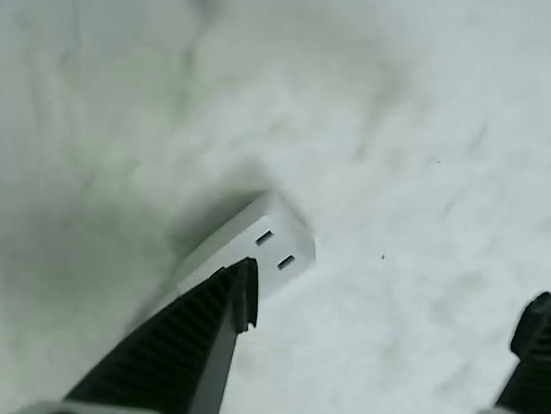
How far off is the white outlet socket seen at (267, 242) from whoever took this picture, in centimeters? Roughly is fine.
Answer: The white outlet socket seen at (267, 242) sits about 16 cm away.
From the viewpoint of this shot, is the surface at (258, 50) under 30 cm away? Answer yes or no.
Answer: Yes.
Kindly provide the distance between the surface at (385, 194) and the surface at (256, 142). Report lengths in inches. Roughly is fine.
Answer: 2 in
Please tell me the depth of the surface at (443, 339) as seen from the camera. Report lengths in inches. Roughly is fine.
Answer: It's 8 in away.
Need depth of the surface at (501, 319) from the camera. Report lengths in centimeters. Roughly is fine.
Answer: The depth is 19 cm.
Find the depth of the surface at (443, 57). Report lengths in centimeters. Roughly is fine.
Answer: Looks like 16 cm.
